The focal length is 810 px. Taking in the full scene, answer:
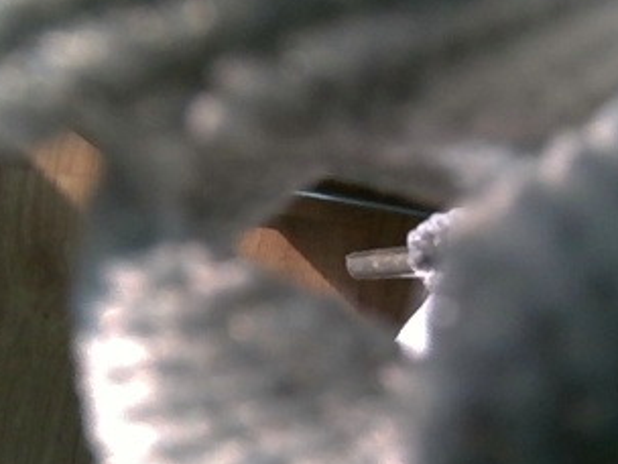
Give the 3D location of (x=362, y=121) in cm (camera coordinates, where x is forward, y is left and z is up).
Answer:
(6.3, -0.4, 0.8)

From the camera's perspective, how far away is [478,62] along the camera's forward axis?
0.06 metres

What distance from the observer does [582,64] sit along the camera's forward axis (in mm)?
62

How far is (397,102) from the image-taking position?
0.204 feet

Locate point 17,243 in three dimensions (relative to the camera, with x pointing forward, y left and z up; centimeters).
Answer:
(68.1, 23.6, -1.0)

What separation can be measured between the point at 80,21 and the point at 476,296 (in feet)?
0.11

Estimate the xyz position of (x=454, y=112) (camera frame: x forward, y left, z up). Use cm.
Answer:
(6.3, -1.1, 0.9)

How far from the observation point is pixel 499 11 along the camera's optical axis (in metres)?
0.06

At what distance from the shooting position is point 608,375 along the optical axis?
5.5 centimetres

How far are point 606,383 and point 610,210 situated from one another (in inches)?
0.49

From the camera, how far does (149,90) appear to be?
0.06m

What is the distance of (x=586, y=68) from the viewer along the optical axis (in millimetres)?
62

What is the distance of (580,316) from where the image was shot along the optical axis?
2.20 inches

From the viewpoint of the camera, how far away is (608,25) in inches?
2.42

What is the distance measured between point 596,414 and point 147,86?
0.131 ft
